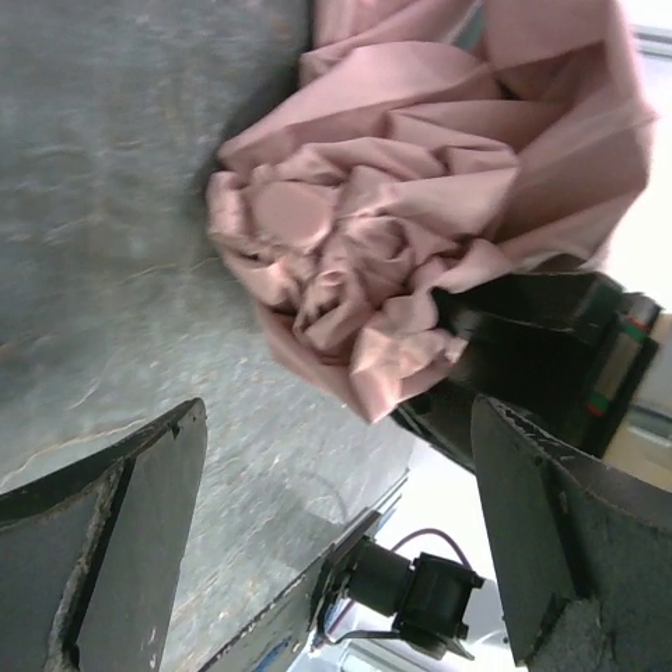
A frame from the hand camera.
In gripper-forward terms, how far away is the pink umbrella near (364, 251) from the tips? [cm] A rough figure will do. Leave out the unit.

4

gripper axis vs the pink umbrella near (364, 251): inside 1.5 centimeters?

No

